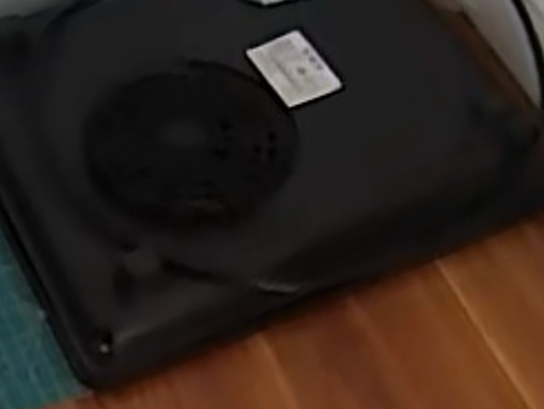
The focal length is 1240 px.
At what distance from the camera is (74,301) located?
718mm

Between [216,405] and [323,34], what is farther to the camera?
[323,34]

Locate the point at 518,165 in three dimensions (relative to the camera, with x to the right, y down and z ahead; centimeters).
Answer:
(15.1, -2.4, 77.5)

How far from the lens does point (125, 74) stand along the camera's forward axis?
0.800m

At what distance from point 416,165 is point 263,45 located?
0.437 feet

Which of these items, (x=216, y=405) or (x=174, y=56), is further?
(x=174, y=56)

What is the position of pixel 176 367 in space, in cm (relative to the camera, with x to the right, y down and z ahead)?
(-5.6, 9.5, 71.4)

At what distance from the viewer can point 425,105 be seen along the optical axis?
2.598ft

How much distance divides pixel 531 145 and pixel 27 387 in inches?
13.39

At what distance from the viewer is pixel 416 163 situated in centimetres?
77.0

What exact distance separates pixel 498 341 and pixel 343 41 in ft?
0.751

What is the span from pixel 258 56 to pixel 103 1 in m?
0.121

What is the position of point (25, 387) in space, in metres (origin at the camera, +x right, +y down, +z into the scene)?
(-0.143, 0.106, 0.710)

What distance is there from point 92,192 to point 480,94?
254 millimetres

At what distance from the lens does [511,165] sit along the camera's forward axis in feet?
2.539

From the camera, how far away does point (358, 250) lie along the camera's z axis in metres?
0.754

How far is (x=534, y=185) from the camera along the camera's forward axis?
0.782 m

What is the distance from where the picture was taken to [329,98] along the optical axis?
0.794 meters

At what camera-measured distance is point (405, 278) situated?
30.26 inches

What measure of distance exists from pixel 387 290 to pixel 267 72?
16.1 cm
